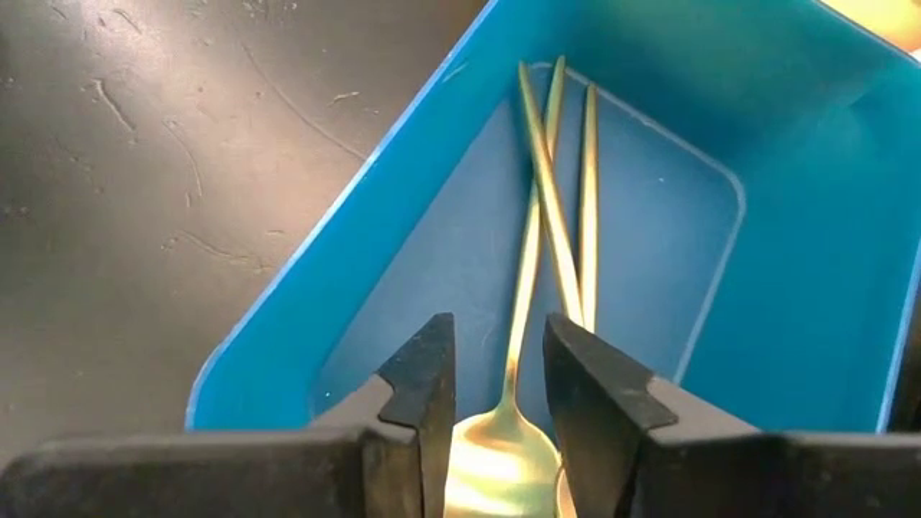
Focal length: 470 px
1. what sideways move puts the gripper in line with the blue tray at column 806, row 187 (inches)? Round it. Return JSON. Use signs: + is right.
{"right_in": 5}
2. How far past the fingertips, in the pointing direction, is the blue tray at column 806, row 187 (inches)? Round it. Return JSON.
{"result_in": 3}
